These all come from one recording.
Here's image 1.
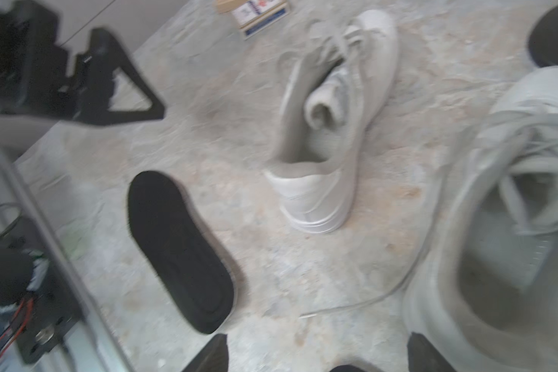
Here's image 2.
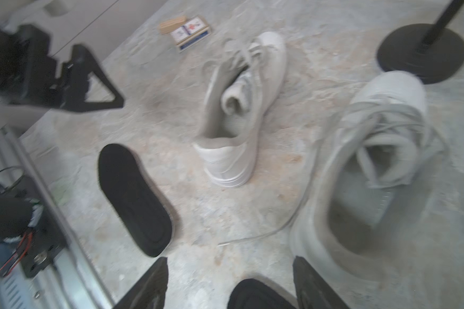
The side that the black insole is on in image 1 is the left.
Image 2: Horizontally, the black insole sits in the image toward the left.
